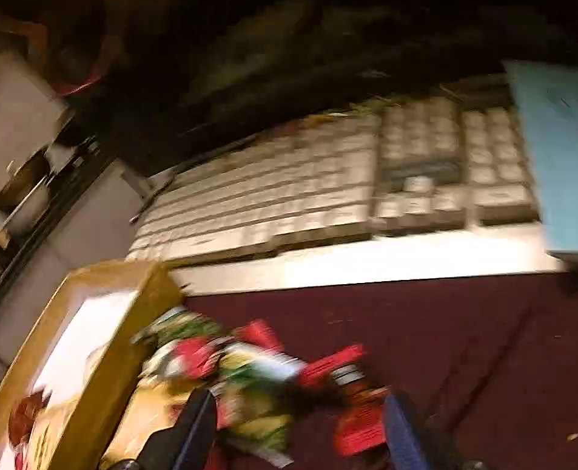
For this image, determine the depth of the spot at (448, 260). 20.6 cm
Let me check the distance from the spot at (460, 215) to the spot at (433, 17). 15.7 cm
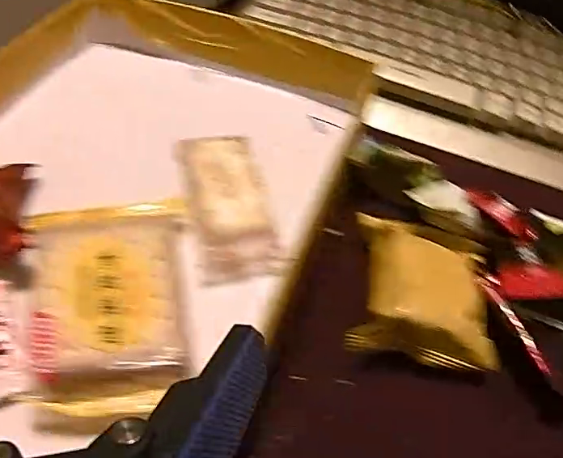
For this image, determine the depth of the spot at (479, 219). 23.3 cm
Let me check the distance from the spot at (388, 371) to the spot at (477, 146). 17.5 cm
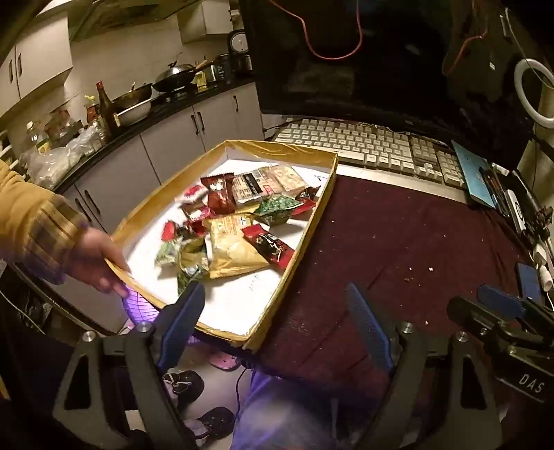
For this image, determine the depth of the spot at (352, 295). 10.2 cm
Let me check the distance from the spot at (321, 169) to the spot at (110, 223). 89.3 cm
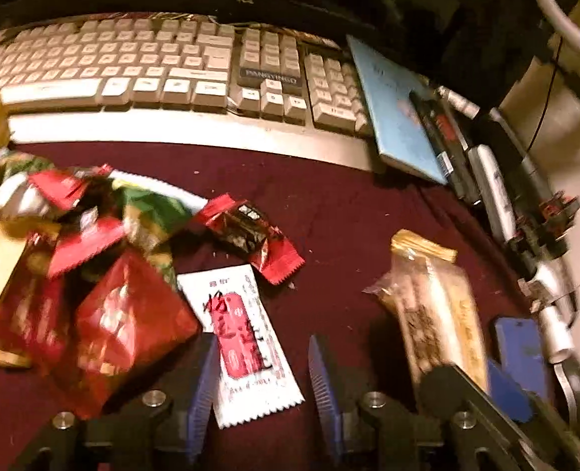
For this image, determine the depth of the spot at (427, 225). 22.4 cm
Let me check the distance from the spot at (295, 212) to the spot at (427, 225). 10.9 cm
